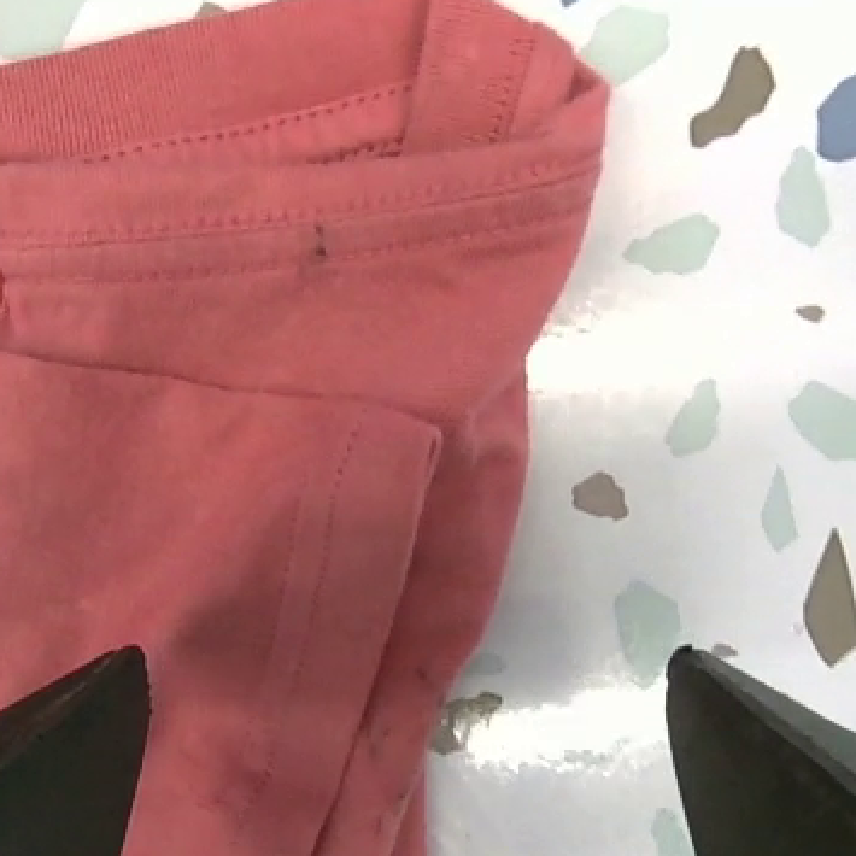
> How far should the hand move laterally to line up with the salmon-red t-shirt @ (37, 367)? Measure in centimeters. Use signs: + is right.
-6.5
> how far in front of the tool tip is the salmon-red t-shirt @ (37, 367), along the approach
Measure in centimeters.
5.0
